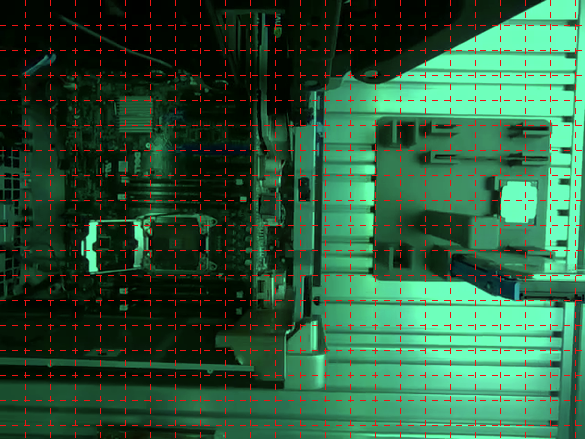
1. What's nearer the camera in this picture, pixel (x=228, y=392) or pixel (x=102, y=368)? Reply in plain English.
Pixel (x=102, y=368) is closest.
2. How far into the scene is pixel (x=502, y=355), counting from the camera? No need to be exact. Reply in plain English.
It's 47 cm away.
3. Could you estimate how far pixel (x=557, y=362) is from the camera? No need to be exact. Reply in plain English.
48 cm, roughly.
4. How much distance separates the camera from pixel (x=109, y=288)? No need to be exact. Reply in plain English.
Estimated at 45 cm.
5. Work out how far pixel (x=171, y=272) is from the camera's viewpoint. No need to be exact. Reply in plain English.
45 cm or so.
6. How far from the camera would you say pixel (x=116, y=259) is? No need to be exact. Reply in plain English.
I'd say 45 cm.
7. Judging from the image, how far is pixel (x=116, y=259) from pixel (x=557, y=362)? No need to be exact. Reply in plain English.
About 59 cm.
